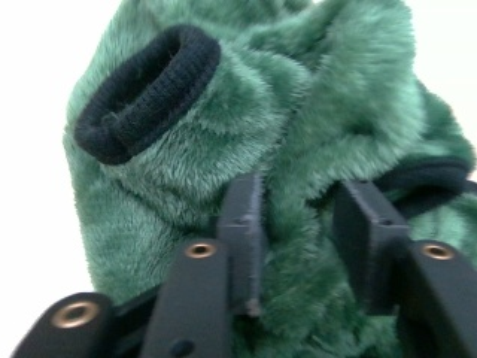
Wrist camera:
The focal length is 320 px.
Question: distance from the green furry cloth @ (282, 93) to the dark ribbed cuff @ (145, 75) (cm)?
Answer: Around 4.1 cm, point to point.

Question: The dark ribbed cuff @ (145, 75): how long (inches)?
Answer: Looks like 1.8 in.

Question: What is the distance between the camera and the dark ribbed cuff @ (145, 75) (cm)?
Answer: The depth is 9.5 cm.

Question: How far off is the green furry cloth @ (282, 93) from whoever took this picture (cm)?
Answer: Looks like 9.7 cm.

